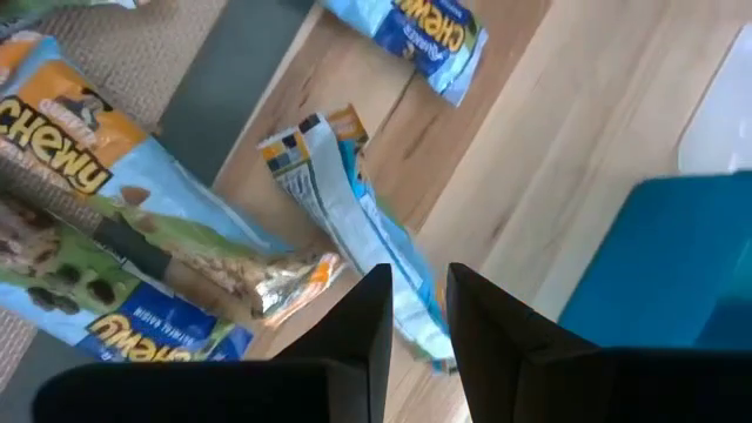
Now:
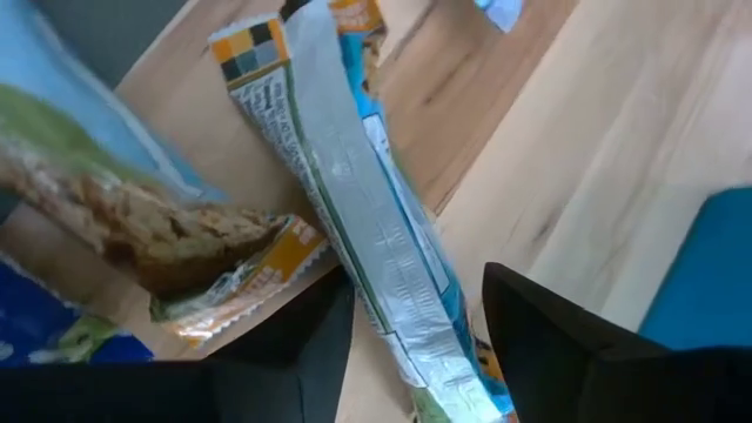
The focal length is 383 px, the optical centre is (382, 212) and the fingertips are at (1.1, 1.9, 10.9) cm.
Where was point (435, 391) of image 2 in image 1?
[421, 343]
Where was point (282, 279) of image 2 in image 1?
[321, 287]
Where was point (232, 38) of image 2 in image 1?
[272, 145]
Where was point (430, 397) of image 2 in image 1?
[419, 346]
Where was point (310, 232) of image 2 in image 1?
[334, 258]
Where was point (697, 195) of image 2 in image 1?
[625, 188]
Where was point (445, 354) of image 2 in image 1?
[423, 322]
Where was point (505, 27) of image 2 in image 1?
[457, 103]
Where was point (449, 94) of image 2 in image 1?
[422, 148]
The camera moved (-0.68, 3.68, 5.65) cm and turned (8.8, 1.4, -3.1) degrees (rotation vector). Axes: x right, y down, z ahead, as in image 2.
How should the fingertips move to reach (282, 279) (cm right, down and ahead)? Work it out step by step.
Match in image 1: (321, 287)
Lens distortion: small
Without the rotation = (321, 287) rotated by (-8.8, -1.4, 3.1) degrees = (303, 347)
Parallax in y = 347 - 279 = 68 px
Pixels from centre = 347 - 212 = 135 px
Depth = (focal length × move down - pixels from centre × move ahead) / parallax = (383 × 3.68 - 135 × 5.65) / 68 = (1409.44 - 762.75) / 68 = 646.69 / 68 = 9.5 cm
Right of the camera = (x - centre x) × depth / focal length = (282 - 382) × 9.5 / 383 = -2.5 cm
Down from the camera = (y - centre y) × depth / focal length = (279 - 212) × 9.5 / 383 = 1.7 cm
From the fingertips = (right, down, depth) - fingertips = (-2.5, 1.7, 9.5) - (1.1, 1.9, 10.9) = (-3.6, -0.2, -1.4) cm
Between the fingers? maybe
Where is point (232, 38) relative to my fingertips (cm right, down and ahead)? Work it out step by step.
Match in image 1: (272, 145)
Lens distortion: small
Without the rotation = (272, 145) rotated by (-8.8, -1.4, 3.1) degrees = (266, 198)
Parallax in y = 198 - 38 = 160 px
Pixels from centre = 198 - 212 = -14 px
Depth = (focal length × move down - pixels from centre × move ahead) / parallax = (383 × 3.68 - (-14) × 5.65) / 160 = (1409.44 - (-79.1)) / 160 = 1488.54 / 160 = 9.3 cm
Right of the camera = (x - centre x) × depth / focal length = (232 - 382) × 9.3 / 383 = -3.6 cm
Down from the camera = (y - centre y) × depth / focal length = (38 - 212) × 9.3 / 383 = -4.2 cm
From the fingertips = (right, down, depth) - fingertips = (-3.6, -4.2, 9.3) - (1.1, 1.9, 10.9) = (-4.7, -6.1, -1.6) cm
Between the fingers? no
